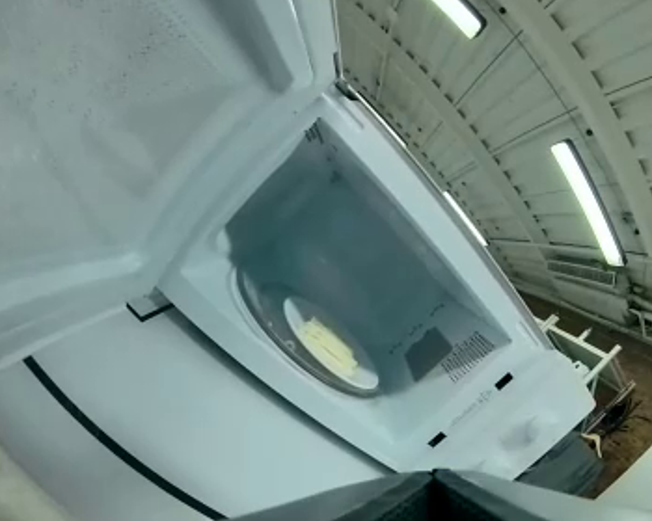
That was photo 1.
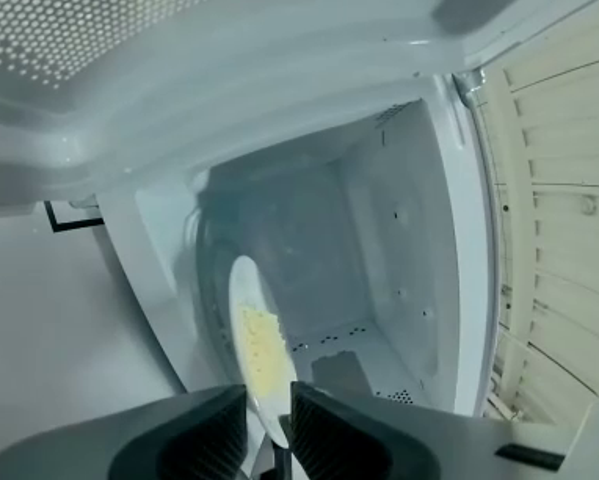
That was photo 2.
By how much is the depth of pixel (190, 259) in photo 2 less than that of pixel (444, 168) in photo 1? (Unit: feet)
12.5 feet

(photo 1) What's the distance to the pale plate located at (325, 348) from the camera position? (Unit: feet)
1.0 feet

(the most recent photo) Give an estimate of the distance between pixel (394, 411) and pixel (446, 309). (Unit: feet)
0.4 feet

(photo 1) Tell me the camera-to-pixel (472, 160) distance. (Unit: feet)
10.9 feet

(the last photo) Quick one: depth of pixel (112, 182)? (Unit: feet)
0.3 feet

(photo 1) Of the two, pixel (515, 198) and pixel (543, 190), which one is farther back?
Pixel (515, 198)

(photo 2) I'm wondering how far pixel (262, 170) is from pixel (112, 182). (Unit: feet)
0.7 feet

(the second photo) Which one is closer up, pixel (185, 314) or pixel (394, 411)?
Pixel (394, 411)

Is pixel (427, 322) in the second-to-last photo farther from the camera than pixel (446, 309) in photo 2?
Yep

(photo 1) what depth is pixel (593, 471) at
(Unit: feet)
3.1 feet

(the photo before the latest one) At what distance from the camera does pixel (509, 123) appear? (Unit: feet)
7.9 feet

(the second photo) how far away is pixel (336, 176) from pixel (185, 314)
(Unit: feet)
1.0 feet

